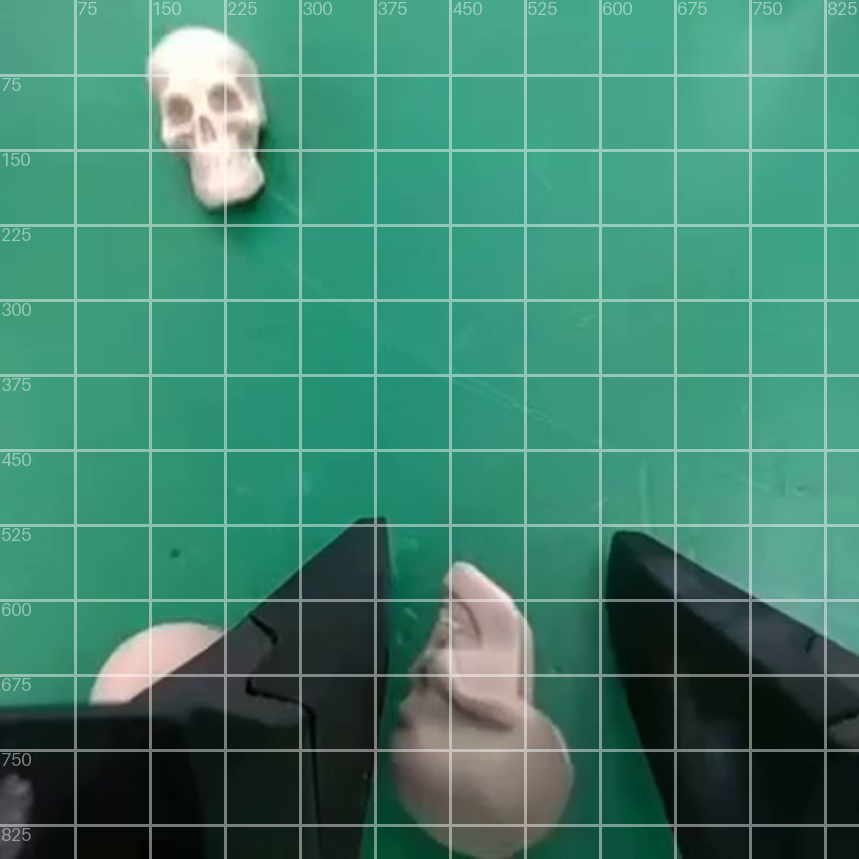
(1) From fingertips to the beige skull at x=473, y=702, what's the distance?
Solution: 2.5 cm
